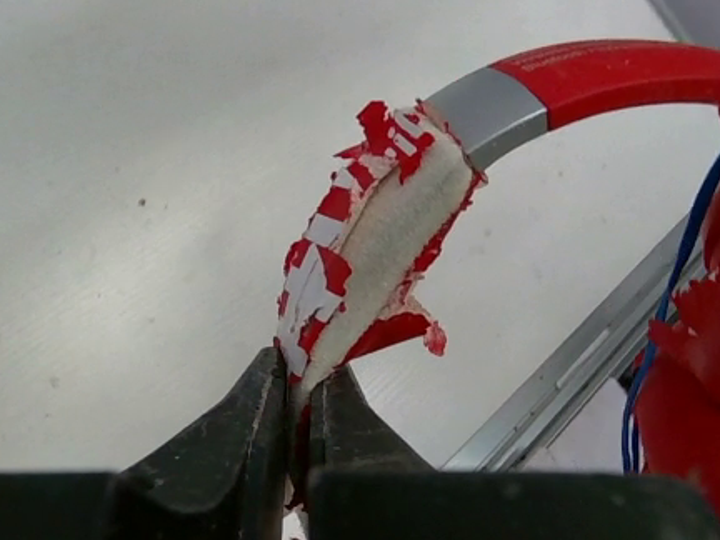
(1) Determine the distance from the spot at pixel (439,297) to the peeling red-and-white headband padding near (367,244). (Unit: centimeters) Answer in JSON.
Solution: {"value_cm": 38.7}
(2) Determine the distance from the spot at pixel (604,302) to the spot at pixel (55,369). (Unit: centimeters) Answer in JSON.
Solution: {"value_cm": 42.3}
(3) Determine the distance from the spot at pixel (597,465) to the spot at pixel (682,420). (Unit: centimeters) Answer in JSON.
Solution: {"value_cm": 36.9}
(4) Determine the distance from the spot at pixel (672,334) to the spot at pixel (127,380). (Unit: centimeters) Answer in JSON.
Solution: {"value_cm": 31.3}
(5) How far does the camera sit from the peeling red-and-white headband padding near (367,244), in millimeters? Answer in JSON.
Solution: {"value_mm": 106}
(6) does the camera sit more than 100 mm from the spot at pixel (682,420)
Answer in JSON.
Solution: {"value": true}
